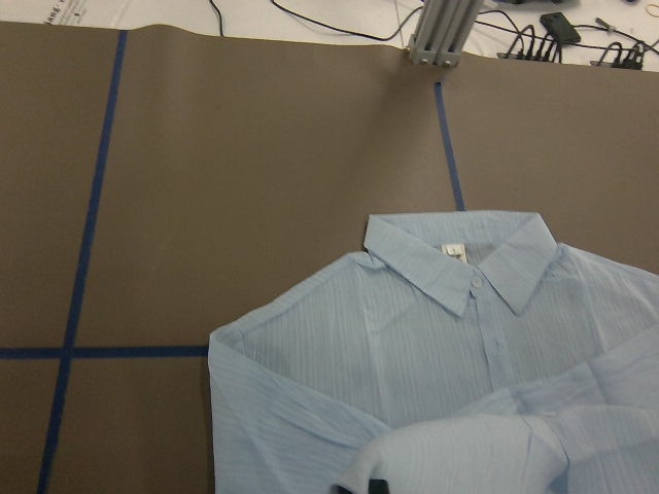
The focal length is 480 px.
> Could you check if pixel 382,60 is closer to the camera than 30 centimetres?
no
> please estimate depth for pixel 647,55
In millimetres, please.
The depth is 886 millimetres.
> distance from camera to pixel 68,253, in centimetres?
I'd estimate 46.5 centimetres.
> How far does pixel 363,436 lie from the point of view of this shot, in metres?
0.425 metres, roughly.
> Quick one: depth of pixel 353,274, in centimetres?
Roughly 49.7 centimetres.
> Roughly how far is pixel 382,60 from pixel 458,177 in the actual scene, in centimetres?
The distance is about 19.7 centimetres.
